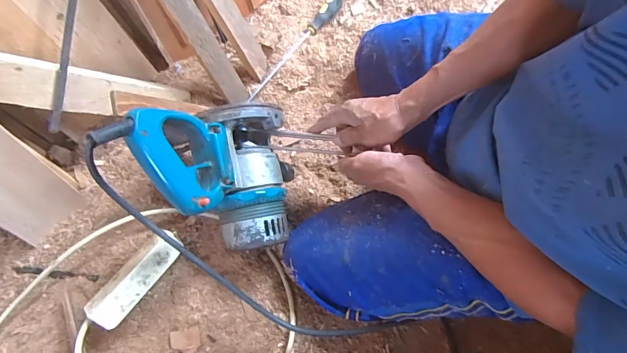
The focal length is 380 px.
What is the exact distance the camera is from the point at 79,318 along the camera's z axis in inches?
23.26

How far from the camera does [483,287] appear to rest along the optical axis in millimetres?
442

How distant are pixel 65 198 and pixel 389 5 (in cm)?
76.5

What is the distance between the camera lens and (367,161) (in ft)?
1.644

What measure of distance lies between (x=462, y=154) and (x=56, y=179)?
0.602m

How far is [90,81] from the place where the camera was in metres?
0.629

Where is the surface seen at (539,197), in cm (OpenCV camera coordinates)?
(18.2, 1.7, 30.2)

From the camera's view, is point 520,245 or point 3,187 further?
point 3,187

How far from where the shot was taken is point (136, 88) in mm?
682

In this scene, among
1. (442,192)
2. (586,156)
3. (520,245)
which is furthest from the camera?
(442,192)

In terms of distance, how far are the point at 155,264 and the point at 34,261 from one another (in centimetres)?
21.4

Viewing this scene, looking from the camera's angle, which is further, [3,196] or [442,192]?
[3,196]

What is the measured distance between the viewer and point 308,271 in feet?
1.836

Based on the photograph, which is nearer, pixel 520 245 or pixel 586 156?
pixel 586 156

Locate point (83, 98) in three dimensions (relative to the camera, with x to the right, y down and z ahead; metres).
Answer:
(-0.371, -0.125, 0.636)

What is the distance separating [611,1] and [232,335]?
609 millimetres

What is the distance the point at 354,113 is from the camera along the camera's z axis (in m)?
0.528

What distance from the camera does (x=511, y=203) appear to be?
0.371m

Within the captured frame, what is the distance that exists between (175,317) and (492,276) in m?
0.475

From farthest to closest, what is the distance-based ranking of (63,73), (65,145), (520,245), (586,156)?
(65,145) → (63,73) → (520,245) → (586,156)

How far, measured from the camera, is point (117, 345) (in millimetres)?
582

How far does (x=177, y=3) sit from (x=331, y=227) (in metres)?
0.430

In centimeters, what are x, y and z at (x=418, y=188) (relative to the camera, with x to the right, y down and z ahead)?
(13.0, 1.5, 46.9)
